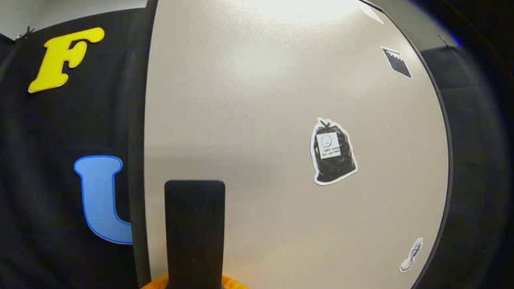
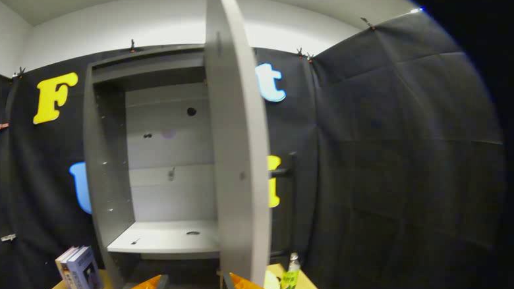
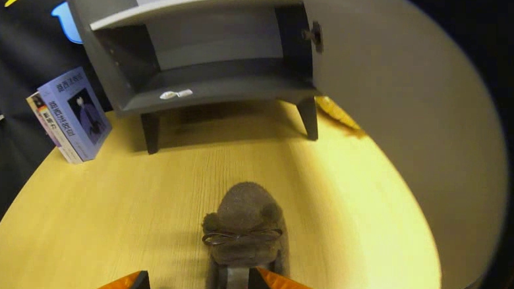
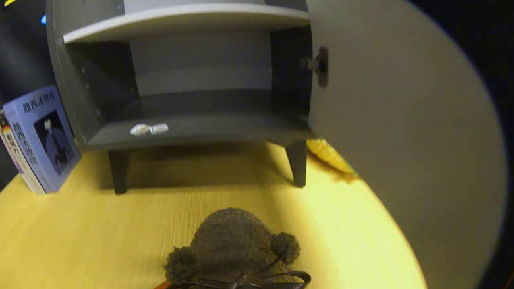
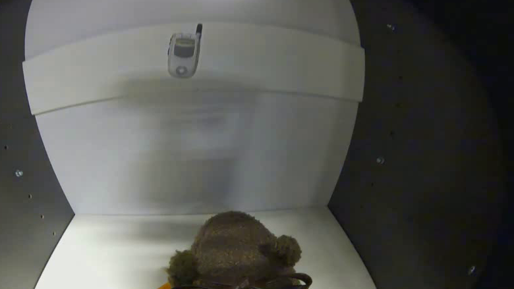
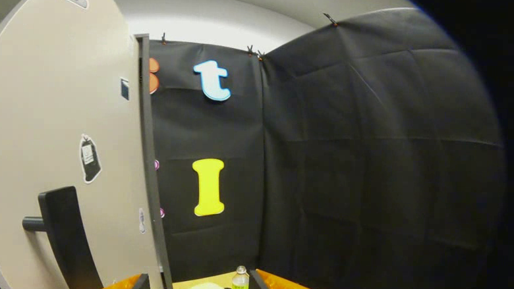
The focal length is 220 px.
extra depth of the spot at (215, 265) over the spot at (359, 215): 8.2 in.
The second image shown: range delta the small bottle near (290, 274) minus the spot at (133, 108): -4.7 in.
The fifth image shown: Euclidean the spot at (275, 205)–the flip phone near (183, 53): 8.6 in.
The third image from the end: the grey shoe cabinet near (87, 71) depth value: 9.3 in.
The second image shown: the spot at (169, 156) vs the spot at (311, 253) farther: The spot at (311, 253).
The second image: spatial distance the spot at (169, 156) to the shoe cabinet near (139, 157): 4.8 in.
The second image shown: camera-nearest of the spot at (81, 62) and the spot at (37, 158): The spot at (37, 158).
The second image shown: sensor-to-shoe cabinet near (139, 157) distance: 29.0 in.
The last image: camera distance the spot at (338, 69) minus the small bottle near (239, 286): 9.1 in.
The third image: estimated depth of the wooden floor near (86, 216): 10.5 in.
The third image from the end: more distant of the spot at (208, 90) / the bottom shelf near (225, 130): The spot at (208, 90).
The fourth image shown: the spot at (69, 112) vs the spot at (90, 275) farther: The spot at (69, 112).
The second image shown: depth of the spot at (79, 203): 26.5 in.
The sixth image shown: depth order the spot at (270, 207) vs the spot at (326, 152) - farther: The spot at (270, 207).
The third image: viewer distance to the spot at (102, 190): 12.8 in.
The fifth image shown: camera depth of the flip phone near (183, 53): 6.4 in.
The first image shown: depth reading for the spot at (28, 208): 12.8 in.
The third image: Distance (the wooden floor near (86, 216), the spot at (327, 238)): 15.3 in.
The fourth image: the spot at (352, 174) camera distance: 17.1 in.
